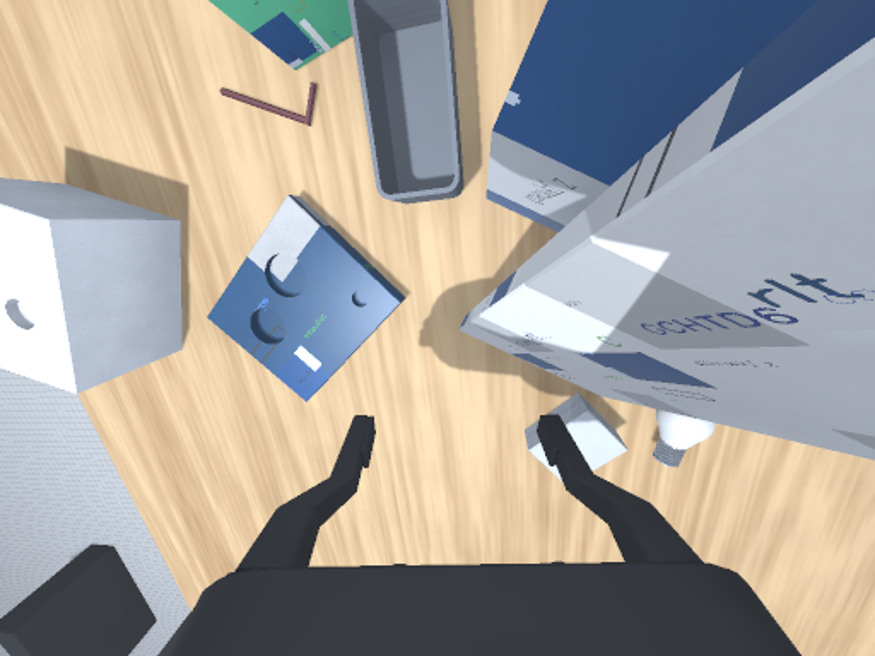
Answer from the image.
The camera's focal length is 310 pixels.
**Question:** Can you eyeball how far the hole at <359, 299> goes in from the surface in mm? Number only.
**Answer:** 3

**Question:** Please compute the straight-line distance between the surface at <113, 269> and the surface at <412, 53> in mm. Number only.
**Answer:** 168

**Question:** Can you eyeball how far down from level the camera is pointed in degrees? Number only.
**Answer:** 69

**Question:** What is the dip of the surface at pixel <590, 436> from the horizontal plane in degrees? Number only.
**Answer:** 0

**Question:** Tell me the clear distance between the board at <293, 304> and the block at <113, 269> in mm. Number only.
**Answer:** 26

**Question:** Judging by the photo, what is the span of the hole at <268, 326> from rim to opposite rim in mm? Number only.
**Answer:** 22

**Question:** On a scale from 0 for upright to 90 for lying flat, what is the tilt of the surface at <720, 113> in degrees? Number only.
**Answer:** 0

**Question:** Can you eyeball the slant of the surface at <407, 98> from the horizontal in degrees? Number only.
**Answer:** 0

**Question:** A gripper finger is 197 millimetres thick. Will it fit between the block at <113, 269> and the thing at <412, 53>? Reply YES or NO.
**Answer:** NO

